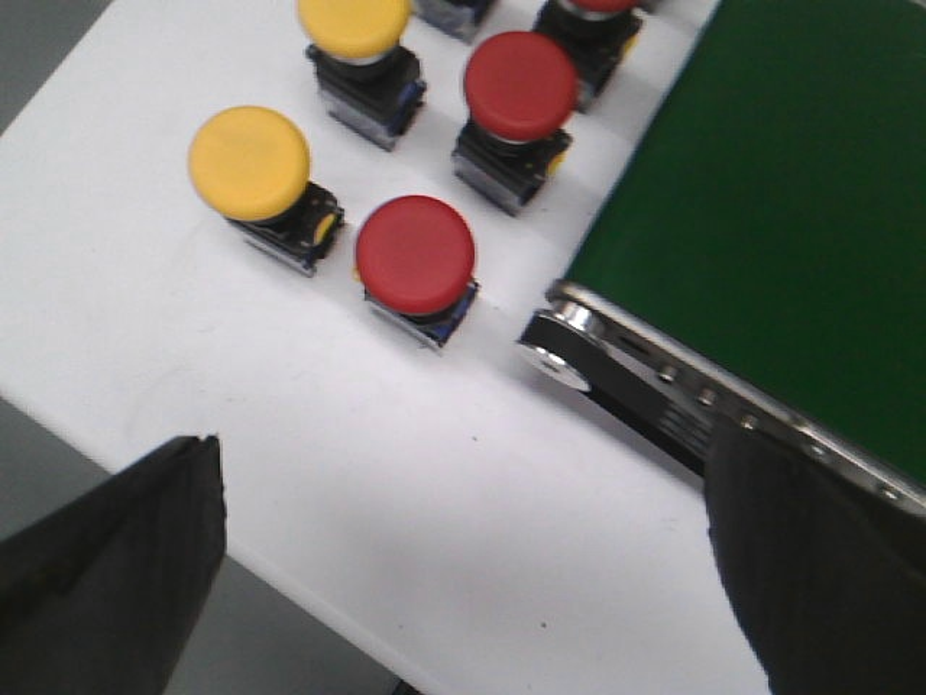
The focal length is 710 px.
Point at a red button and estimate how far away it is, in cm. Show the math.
Location: (415, 249)
Endpoints: (356, 255), (473, 255)
Size in the image = 473 - 356 = 117 px
True size ≈ 3.6 cm
Distance = focal length * true size / size in the image = 710 * 3.6 / 117 = 21.8 cm
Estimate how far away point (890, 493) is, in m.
0.219
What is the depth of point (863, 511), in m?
0.076
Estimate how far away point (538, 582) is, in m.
0.271
